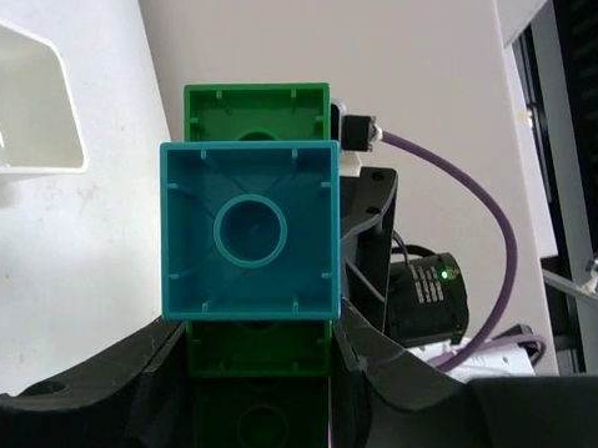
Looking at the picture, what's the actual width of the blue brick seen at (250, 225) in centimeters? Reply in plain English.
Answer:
The true width of the blue brick seen at (250, 225) is 3.4 centimetres.
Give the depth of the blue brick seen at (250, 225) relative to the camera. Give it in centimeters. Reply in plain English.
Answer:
The blue brick seen at (250, 225) appears at a camera distance of 9.8 centimetres.
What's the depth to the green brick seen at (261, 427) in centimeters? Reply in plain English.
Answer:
In camera coordinates, the green brick seen at (261, 427) has a depth of 11.3 centimetres.
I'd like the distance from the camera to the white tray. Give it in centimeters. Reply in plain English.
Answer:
In this image, the depth of the white tray is roughly 36.8 centimetres.
